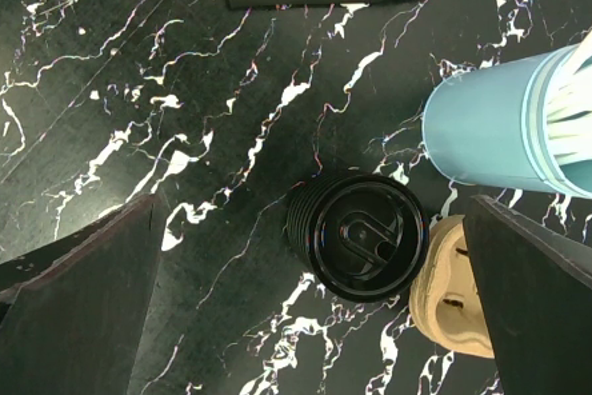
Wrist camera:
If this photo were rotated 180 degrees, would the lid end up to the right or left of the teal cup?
Right

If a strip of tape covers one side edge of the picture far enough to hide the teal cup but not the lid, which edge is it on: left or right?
Right

